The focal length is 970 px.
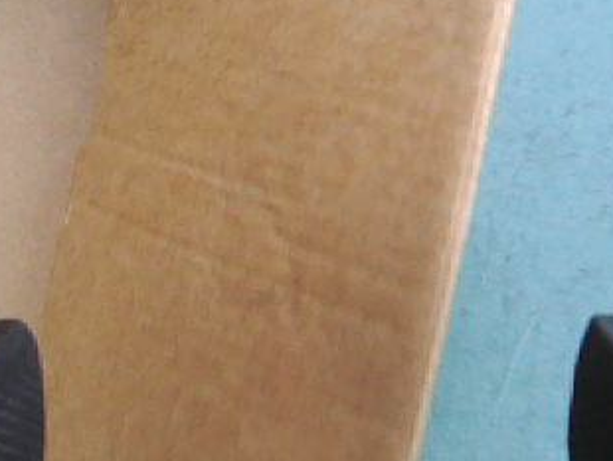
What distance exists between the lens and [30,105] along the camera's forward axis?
0.916ft

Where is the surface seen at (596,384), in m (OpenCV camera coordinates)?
(0.033, 0.017, 0.115)

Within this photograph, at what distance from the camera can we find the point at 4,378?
108 millimetres

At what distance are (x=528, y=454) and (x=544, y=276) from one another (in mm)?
50

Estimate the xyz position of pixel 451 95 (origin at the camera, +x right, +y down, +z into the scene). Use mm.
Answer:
(26, -24, 171)

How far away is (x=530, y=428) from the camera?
11.36 inches

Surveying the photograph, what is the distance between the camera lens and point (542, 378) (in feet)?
0.945

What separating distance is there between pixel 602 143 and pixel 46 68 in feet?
0.534

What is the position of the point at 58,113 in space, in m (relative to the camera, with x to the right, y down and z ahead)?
(-0.072, -0.034, 0.279)

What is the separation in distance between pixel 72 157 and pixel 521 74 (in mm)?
133

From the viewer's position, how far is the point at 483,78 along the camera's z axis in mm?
168

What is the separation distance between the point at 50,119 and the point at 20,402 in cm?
17.8

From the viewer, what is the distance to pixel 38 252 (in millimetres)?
282

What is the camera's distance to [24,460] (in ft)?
0.384

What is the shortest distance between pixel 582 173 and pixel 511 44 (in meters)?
0.043

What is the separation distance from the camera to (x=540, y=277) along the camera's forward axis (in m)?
0.287

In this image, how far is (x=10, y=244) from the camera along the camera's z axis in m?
0.281
